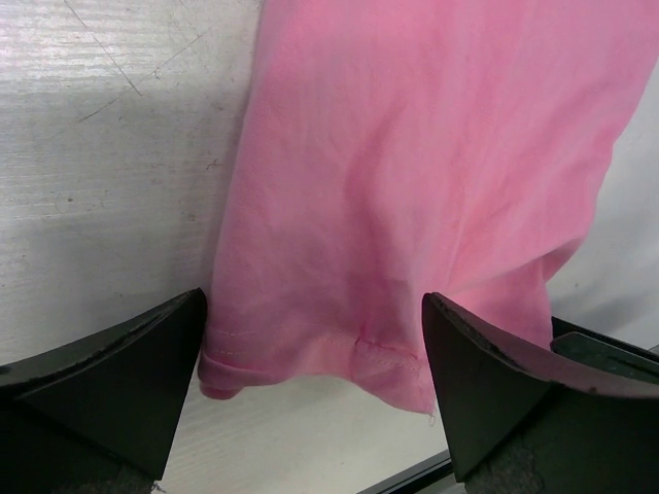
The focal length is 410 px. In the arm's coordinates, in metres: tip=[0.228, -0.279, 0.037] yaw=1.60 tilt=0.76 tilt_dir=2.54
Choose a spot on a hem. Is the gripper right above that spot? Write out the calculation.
Hem: at (309, 355)
Where the gripper would land: (300, 287)
Offset right in the image ≈ 0.002 m
Offset up in the image ≈ -0.030 m
Image right, in the arm's axes = (cos(yaw), sin(yaw)) = (cos(1.60), sin(1.60)) = (-0.029, 1.000)
Image up, in the arm's axes = (-sin(yaw), cos(yaw)) = (-1.000, -0.029)
Move = offset right × image right + offset up × image up = 0.002 × (-0.029, 1.000) + (-0.030) × (-1.000, -0.029) = (0.030, 0.003) m
Target = tip + move = (0.228, -0.279) + (0.030, 0.003) = (0.258, -0.276) m
Distance to move = √(0.030² + 0.003²) = 0.030 m
Lined up (within 0.02 m)? 0.030 ≥ 0.02, so no
